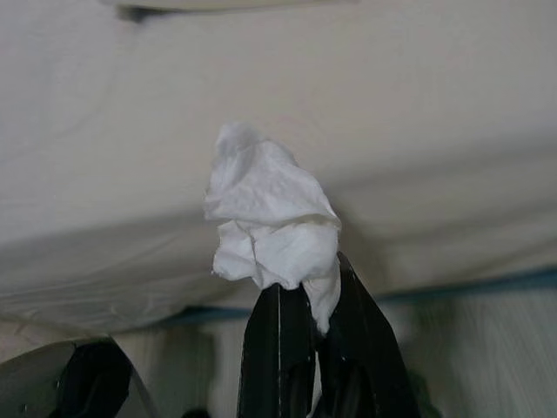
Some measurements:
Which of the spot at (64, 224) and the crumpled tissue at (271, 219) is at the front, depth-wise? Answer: the crumpled tissue at (271, 219)
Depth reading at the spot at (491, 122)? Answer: about 173 mm
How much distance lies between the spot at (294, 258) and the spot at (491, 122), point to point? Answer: about 149 mm
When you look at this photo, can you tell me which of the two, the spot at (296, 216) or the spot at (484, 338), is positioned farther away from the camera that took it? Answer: the spot at (484, 338)
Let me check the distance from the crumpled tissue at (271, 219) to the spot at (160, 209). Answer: about 161 mm
